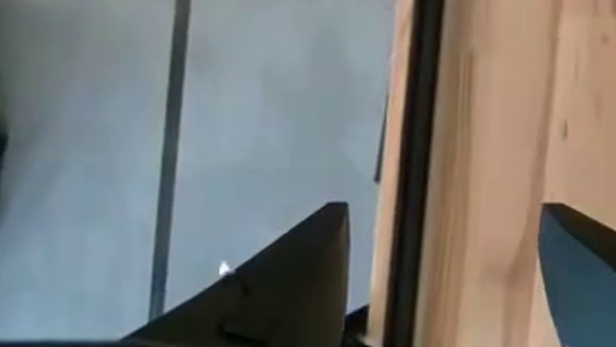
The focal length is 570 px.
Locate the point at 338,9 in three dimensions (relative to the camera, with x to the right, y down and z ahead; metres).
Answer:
(0.086, -0.451, 1.537)

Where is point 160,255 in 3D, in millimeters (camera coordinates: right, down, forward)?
(-481, 271, 2027)

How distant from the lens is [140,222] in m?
2.087

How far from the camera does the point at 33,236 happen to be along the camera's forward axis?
2.488 metres

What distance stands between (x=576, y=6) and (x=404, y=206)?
0.683 feet

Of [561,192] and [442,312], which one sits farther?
[442,312]

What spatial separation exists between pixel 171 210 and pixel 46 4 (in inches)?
42.31

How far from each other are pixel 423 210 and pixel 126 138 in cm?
181.6

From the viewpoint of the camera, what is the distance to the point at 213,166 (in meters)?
1.856

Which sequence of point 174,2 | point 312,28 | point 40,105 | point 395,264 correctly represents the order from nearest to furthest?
point 395,264, point 312,28, point 174,2, point 40,105

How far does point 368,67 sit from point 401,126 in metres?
1.053

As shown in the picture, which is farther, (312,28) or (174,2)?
(174,2)

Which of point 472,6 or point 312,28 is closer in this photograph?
point 472,6

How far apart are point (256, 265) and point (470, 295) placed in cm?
40.2

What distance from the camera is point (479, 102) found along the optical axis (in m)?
0.435

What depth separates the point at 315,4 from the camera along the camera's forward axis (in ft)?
5.201

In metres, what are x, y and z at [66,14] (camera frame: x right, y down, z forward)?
(-0.920, -0.619, 2.323)

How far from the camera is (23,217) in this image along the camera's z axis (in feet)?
8.287

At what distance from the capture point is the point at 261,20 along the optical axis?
1.714 m

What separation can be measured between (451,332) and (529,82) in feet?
0.693

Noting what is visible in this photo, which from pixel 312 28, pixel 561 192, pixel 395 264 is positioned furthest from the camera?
pixel 312 28

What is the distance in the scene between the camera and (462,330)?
17.79 inches

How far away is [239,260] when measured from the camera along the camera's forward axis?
1798mm
